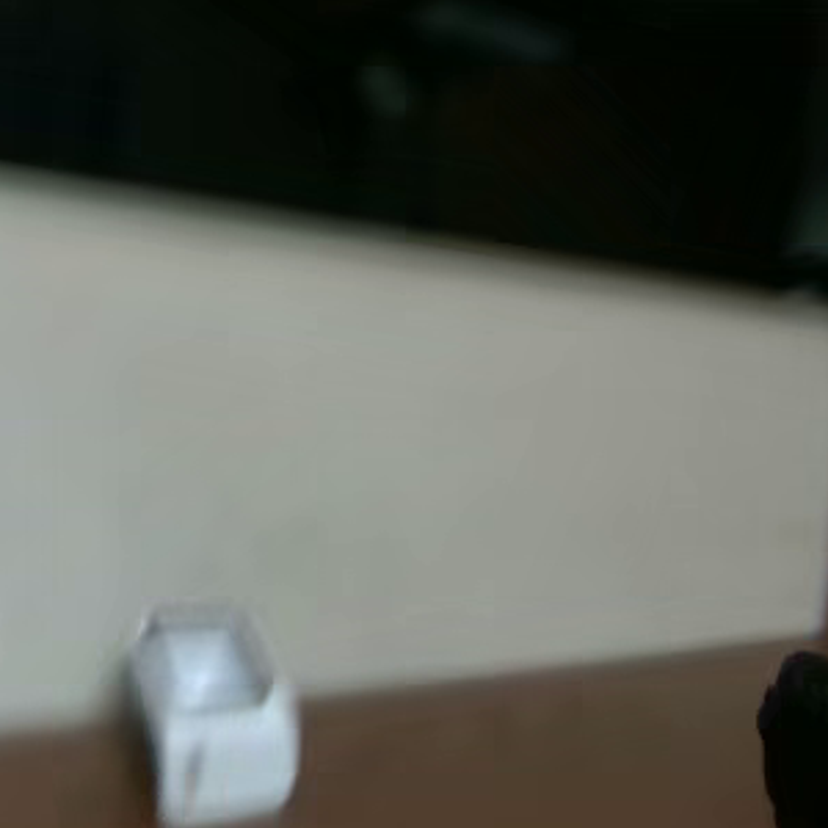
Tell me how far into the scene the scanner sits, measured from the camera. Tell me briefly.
The scanner sits 538 mm from the camera.
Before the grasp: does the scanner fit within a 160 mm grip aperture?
Yes
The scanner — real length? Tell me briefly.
From one end to the other, the scanner is roughly 142 mm.
